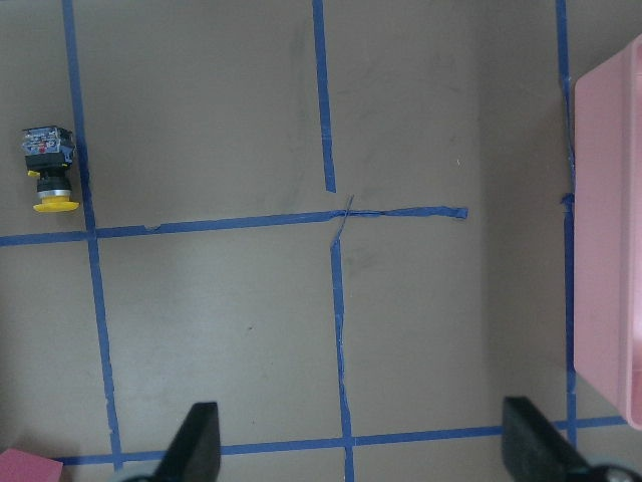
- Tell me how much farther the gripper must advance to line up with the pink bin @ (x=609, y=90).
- Around 25.1 centimetres forward.
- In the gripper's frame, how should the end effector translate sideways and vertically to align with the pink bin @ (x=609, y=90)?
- It's 22.7 centimetres right and 16.1 centimetres up in the gripper's frame.
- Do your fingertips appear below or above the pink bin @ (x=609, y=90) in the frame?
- In the frame, the fingertips are below the pink bin @ (x=609, y=90).
